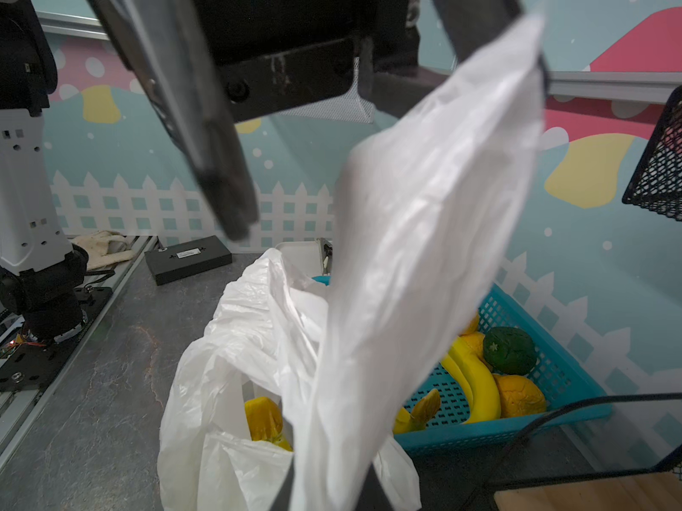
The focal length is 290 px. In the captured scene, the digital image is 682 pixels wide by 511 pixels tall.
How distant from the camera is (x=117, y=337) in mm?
469

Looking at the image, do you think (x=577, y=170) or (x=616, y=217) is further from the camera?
(x=577, y=170)

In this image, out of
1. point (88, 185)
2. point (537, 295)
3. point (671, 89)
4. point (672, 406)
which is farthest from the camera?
point (88, 185)

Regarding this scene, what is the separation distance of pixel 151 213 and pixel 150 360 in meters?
0.402

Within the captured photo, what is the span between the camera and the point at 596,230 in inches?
16.91

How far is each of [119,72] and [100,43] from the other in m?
0.049

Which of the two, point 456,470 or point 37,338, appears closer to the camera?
point 456,470

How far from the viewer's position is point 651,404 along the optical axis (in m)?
0.373

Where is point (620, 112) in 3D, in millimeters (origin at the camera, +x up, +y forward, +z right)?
(185, 398, 383)

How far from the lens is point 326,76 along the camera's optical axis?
10.7cm

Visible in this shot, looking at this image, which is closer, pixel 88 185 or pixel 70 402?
pixel 70 402

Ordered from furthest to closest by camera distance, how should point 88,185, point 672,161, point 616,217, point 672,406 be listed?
point 88,185 → point 616,217 → point 672,406 → point 672,161

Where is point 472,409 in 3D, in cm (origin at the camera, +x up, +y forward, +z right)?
(-18.9, 39.0, 17.3)

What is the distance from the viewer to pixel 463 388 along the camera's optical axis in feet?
1.467

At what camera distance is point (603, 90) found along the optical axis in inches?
15.03

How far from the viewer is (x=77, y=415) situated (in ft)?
1.203

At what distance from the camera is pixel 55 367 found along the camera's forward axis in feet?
1.326

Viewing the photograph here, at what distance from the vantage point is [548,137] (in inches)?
19.48

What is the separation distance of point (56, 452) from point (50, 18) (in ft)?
2.138

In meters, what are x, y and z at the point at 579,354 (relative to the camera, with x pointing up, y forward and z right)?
(-0.141, 0.455, 0.364)

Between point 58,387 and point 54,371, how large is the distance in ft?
0.083

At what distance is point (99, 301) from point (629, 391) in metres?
0.839

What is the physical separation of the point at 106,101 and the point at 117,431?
1.932 feet
